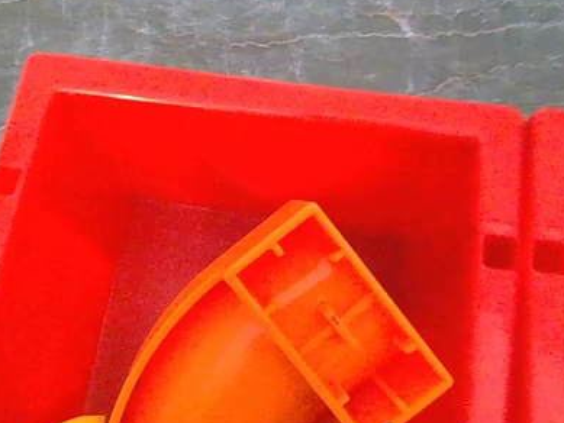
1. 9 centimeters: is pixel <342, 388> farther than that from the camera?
No.
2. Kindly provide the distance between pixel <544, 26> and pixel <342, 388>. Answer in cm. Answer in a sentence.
That's roughly 20.7 centimeters.
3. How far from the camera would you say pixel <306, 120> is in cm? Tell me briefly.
13.5 centimeters or so.
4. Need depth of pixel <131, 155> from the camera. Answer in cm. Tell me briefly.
Roughly 16.5 centimeters from the viewpoint.
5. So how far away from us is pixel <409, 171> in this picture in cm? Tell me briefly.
14.7 centimeters, roughly.
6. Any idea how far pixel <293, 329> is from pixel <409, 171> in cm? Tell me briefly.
Looks like 8.1 centimeters.
